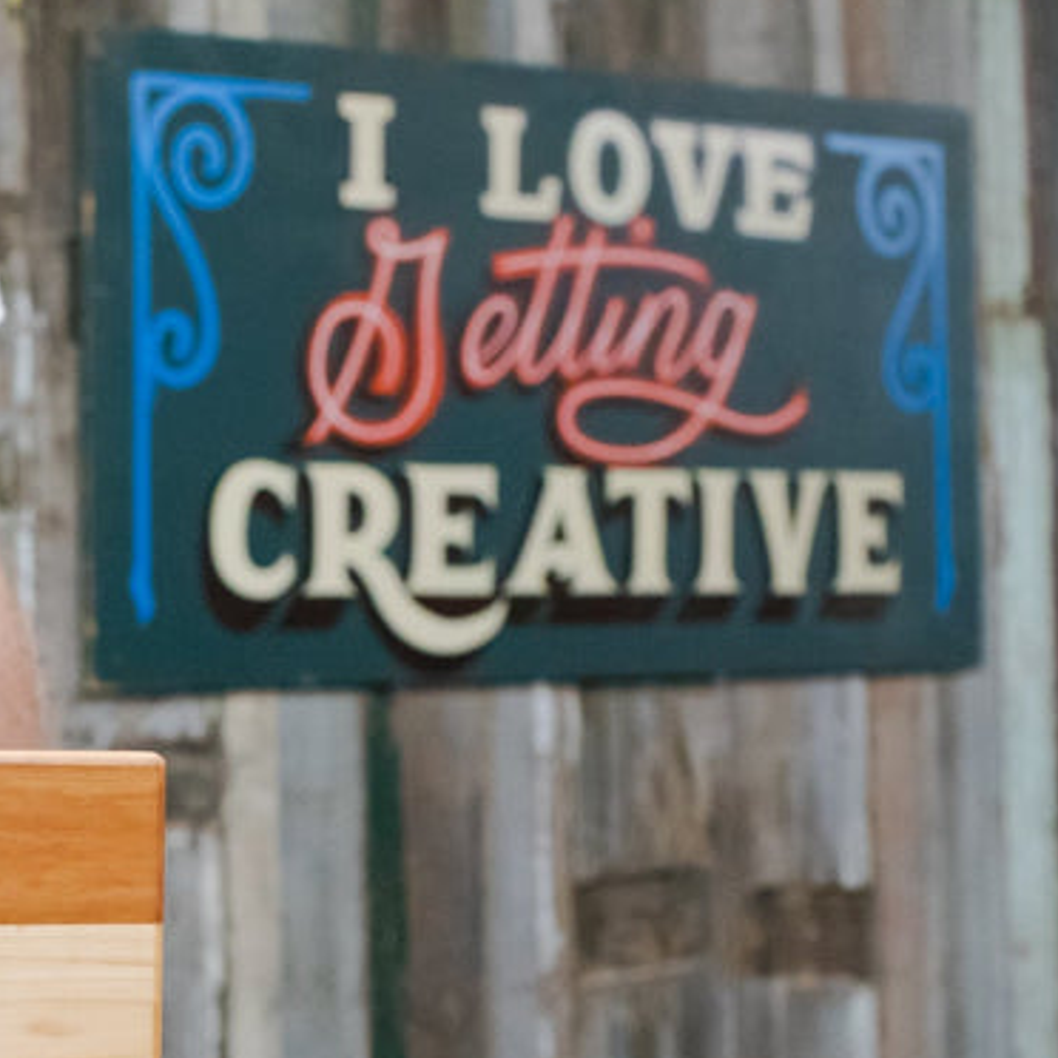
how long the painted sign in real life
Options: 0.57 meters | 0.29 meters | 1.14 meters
0.57 meters
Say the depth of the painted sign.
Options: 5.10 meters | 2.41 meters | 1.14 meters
2.41 meters
